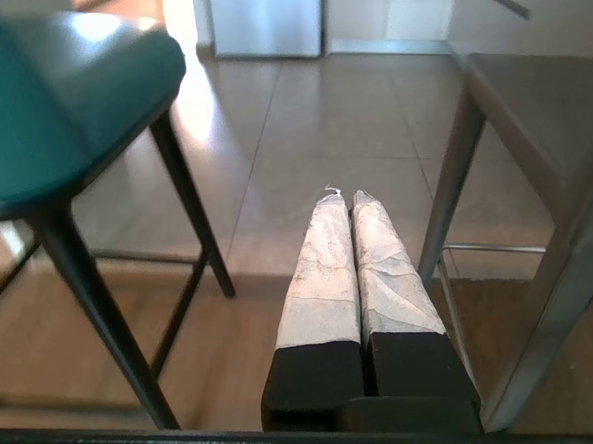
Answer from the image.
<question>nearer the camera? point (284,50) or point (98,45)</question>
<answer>point (98,45)</answer>
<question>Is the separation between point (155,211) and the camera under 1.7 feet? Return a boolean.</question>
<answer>false</answer>
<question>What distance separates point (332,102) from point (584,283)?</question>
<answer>5.2 feet</answer>
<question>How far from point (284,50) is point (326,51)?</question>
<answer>0.8 feet</answer>
